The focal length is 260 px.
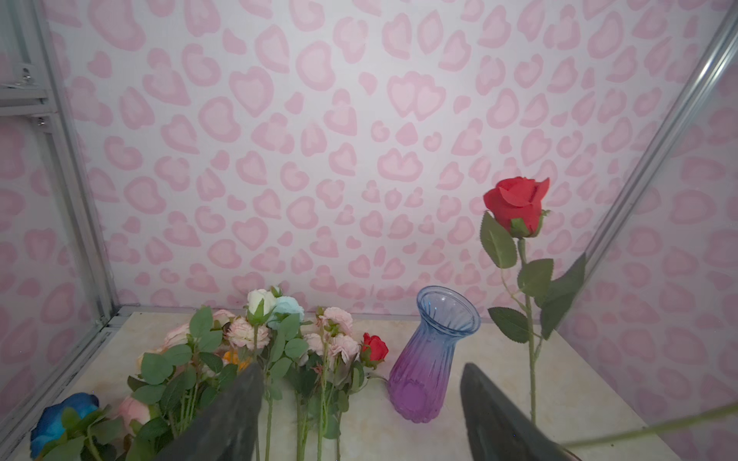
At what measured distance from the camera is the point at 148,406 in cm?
37.1

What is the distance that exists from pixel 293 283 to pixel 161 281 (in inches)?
11.32

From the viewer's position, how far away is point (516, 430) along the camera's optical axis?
63 millimetres

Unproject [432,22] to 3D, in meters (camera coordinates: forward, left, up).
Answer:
(0.460, -0.132, 0.347)

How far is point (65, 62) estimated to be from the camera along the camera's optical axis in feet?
1.313

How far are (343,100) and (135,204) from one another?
44.7cm

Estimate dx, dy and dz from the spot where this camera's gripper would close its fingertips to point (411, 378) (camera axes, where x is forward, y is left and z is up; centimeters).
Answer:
(34.6, -9.0, -18.6)

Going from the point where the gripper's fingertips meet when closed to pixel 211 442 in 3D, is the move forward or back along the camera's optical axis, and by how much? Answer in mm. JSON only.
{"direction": "back", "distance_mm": 30}

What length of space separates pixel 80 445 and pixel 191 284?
1.012 ft

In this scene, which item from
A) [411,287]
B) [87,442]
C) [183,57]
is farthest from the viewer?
[411,287]

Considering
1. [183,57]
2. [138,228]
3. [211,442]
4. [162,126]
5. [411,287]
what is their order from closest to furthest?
1. [211,442]
2. [183,57]
3. [162,126]
4. [138,228]
5. [411,287]

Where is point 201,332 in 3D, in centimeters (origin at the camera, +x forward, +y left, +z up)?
(45.3, 27.6, -16.7)

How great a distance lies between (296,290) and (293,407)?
0.808ft

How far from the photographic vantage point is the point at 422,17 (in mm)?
454

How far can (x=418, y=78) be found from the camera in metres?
0.493

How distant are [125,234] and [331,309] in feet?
1.455

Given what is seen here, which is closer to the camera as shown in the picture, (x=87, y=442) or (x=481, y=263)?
(x=87, y=442)

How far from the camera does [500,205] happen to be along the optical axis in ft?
0.822

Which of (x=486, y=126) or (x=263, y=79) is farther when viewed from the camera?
(x=486, y=126)

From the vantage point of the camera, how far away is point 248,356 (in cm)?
46.2

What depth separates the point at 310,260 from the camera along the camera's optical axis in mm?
615

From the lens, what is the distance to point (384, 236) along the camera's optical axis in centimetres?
61.8

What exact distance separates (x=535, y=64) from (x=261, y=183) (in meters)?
0.592

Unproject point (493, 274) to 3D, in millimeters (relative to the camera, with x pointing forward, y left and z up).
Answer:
(717, -374, -115)

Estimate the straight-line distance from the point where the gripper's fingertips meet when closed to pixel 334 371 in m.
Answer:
0.453

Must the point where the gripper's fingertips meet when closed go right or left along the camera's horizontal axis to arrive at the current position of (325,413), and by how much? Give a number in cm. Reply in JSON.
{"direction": "left", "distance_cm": 5.5}

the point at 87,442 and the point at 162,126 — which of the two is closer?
the point at 87,442
